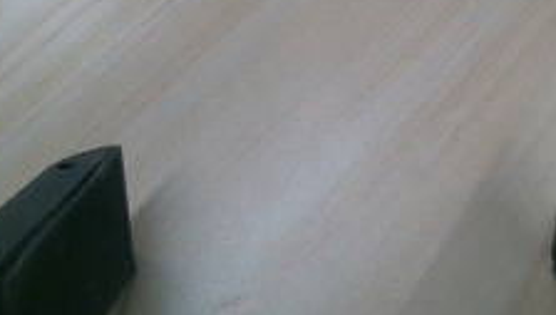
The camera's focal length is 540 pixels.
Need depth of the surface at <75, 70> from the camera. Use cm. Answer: Around 12.4cm
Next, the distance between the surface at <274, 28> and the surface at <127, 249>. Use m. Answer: Around 0.062m
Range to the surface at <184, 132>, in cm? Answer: Around 11.7cm
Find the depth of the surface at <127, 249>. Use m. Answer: Around 0.102m
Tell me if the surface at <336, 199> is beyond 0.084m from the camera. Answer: Yes
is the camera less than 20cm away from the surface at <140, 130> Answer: Yes
